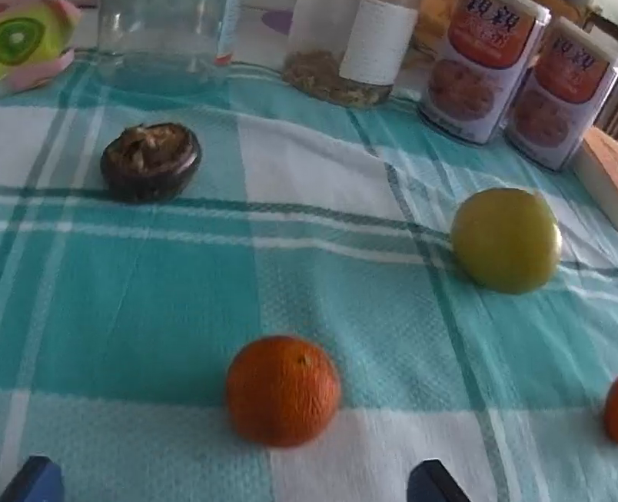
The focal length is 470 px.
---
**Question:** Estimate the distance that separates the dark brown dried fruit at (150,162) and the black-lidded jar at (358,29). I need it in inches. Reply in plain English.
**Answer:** It comes to 7.1 inches.

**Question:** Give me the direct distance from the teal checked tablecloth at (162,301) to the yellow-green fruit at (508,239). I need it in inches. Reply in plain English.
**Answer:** About 5.7 inches apart.

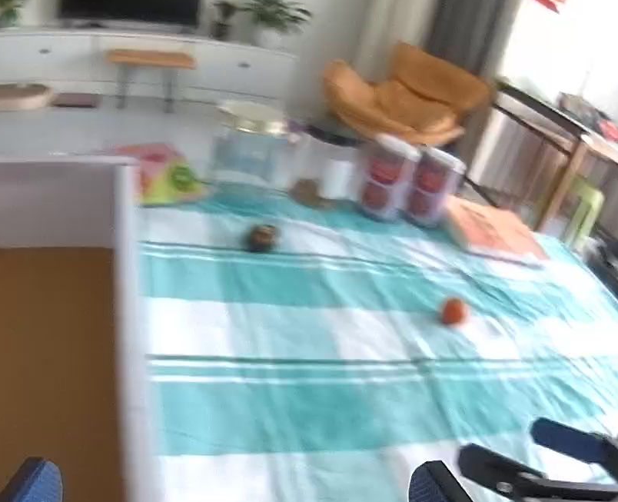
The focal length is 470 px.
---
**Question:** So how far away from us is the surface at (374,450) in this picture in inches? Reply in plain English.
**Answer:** I'd estimate 14.0 inches.

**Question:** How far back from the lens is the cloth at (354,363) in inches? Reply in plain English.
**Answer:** Approximately 17.2 inches.

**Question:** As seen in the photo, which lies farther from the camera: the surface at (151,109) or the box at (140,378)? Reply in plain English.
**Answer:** The surface at (151,109) is deeper.

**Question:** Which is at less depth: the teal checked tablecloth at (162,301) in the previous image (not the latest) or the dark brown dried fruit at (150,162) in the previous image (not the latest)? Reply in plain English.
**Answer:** Should be the teal checked tablecloth.

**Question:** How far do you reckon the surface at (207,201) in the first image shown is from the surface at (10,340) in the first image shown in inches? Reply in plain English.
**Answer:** 4.0 inches

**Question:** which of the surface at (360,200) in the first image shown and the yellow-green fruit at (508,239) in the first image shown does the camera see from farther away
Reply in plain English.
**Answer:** The surface at (360,200) in the first image shown, by depth.

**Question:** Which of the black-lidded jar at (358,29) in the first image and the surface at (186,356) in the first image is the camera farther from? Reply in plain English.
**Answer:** The farther one is the black-lidded jar at (358,29) in the first image.

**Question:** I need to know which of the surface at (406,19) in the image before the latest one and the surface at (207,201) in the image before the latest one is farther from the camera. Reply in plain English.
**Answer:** The surface at (406,19) in the image before the latest one.

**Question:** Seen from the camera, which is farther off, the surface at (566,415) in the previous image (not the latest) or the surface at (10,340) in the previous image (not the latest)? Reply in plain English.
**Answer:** I'd go with the surface at (566,415) in the previous image (not the latest).

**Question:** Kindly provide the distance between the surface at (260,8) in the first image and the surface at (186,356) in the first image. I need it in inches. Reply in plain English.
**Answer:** Estimated: 99.9 inches.

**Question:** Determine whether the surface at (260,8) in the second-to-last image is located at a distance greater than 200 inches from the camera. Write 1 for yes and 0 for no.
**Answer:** 0

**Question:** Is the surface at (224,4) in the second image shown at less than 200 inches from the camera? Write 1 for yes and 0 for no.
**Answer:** 1

